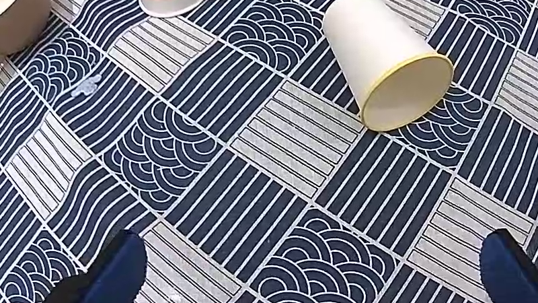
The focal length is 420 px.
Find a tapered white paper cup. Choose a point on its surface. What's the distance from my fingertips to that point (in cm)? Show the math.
Where the fingertips would meet: at (309, 226), depth: about 13.1 cm
Tapered white paper cup: at (396, 75), depth: about 27.0 cm
Ahead = object depth - fingertip depth = 27.0 - 13.1 = 13.9 cm
Right of the fingertips: about 5.7 cm
Down from the fingertips: about -6.3 cm
Total distance = sqrt(ahead^2 + right^2 + down^2) = sqrt(13.9^2 + 5.7^2 + (-6.3)^2) = 16.3 cm
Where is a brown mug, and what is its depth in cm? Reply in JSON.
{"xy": [3, 11], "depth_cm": 29.7}
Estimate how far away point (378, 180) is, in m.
0.295
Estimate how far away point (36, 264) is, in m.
0.258
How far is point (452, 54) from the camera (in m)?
0.349
